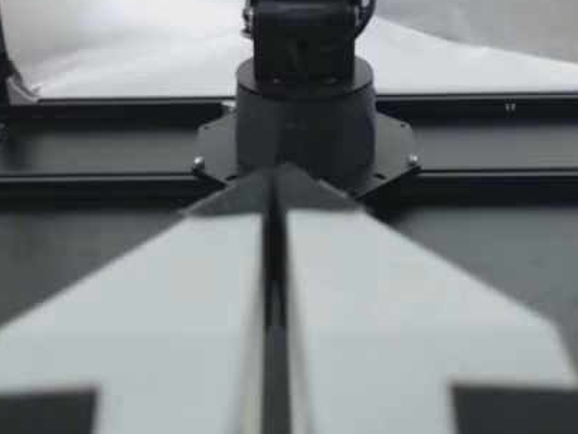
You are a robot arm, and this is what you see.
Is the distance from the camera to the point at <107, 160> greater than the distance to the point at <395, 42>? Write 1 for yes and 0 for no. 0
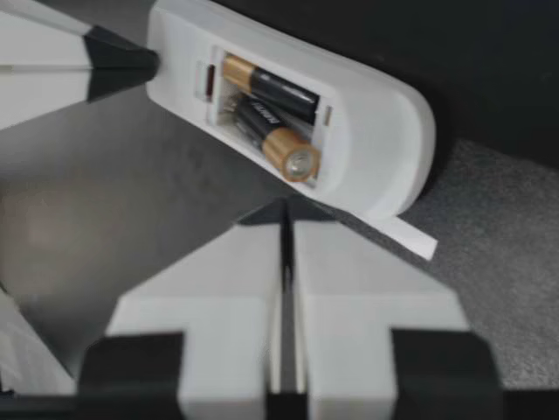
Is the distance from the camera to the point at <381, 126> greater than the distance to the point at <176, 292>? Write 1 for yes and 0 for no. 1
